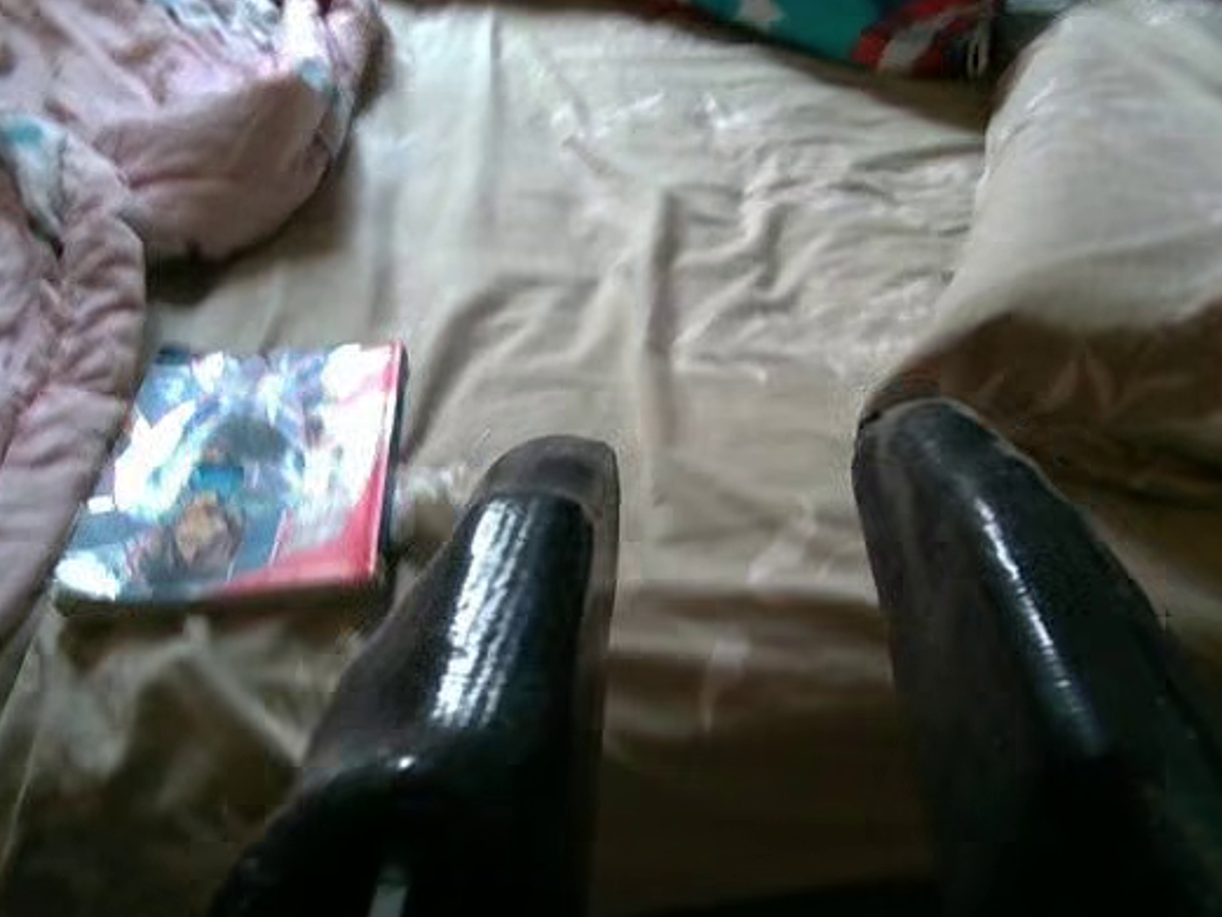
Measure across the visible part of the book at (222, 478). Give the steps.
Actual size: about 15.7 cm
Edges: (99, 481), (390, 474)
Size in pixels = sqrt((390 - 99)^2 + (481 - 474)^2) = 291 px
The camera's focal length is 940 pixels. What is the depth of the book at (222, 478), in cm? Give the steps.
Depth = focal length * actual size / size in pixels = 940 * 15.7 / 291 = 50.7 cm
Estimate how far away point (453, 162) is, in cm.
85.1
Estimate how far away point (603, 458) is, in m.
0.090
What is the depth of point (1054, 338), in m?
0.534
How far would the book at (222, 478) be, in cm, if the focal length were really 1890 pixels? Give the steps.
Depth = focal length * actual size / size in pixels = 1890 * 15.7 / 291 = 102.0 cm
